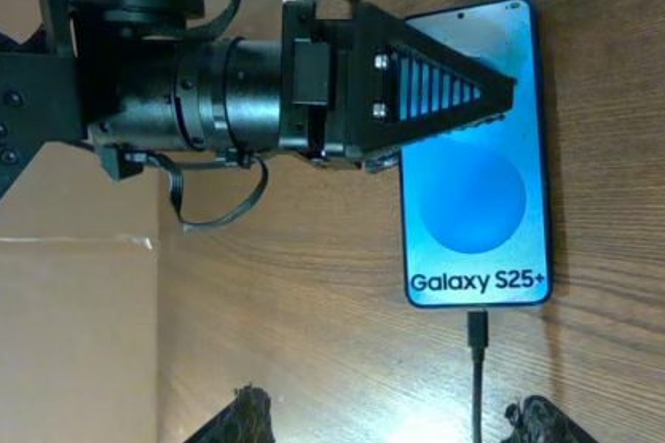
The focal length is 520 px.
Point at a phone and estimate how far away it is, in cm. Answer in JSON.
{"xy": [472, 171], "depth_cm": 27.2}
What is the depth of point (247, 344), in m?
0.57
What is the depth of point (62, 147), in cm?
77.5
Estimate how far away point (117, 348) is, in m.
0.82
